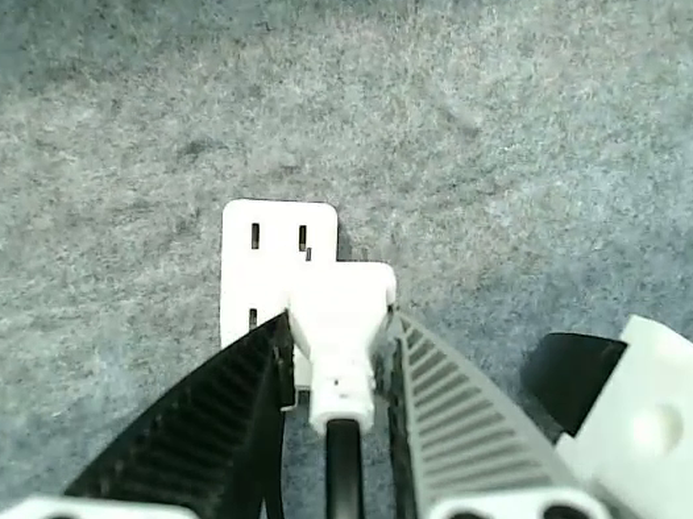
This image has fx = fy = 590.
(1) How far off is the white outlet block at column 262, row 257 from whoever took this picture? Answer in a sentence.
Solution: Its depth is about 15.3 centimeters.
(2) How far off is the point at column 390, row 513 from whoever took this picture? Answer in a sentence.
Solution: Its depth is about 19.0 centimeters.
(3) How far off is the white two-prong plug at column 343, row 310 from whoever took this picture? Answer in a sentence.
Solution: Its depth is about 12.9 centimeters.
